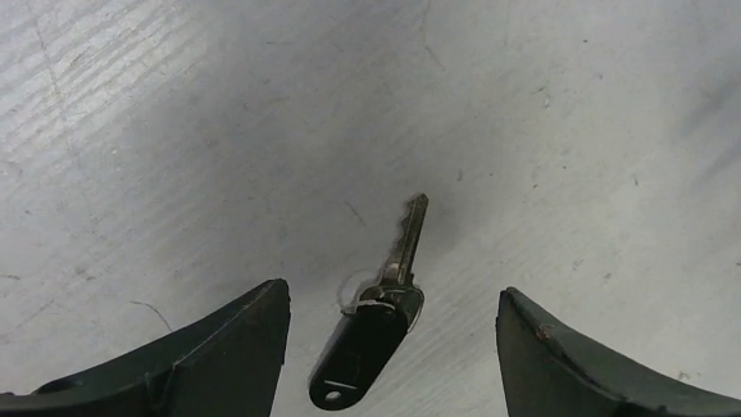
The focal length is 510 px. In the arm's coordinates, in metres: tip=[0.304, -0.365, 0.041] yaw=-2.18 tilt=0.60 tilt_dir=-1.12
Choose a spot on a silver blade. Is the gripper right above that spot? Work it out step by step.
Silver blade: at (398, 268)
Where the gripper would land: (373, 266)
Error right in the picture ≈ 0.008 m
Error up in the picture ≈ -0.002 m
Picture right, in the arm's axes = (cos(yaw), sin(yaw)) = (cos(-2.18), sin(-2.18)) = (-0.572, -0.820)
Picture up, in the arm's axes = (-sin(yaw), cos(yaw)) = (0.820, -0.572)
Move = error right × picture right + error up × picture up = 0.008 × (-0.572, -0.820) + (-0.002) × (0.820, -0.572) = (-0.006, -0.005) m
New position = tip + move = (0.304, -0.365) + (-0.006, -0.005) = (0.298, -0.370) m
Distance to move = √((-0.006)² + (-0.005)²) = 0.008 m
Lined up (within 0.02 m)? 0.008 < 0.02, so yes
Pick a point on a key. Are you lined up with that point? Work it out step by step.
Key: at (377, 321)
Where the gripper would land: (373, 266)
Error right in the picture ≈ 0.000 m
Error up in the picture ≈ -0.019 m
Picture right, in the arm's axes = (cos(yaw), sin(yaw)) = (cos(-2.18), sin(-2.18)) = (-0.572, -0.820)
Picture up, in the arm's axes = (-sin(yaw), cos(yaw)) = (0.820, -0.572)
Move = error right × picture right + error up × picture up = 0.000 × (-0.572, -0.820) + (-0.019) × (0.820, -0.572) = (-0.016, 0.011) m
New position = tip + move = (0.304, -0.365) + (-0.016, 0.011) = (0.288, -0.354) m
Distance to move = √((-0.016)² + 0.011²) = 0.019 m
Lined up (within 0.02 m)? 0.019 < 0.02, so yes
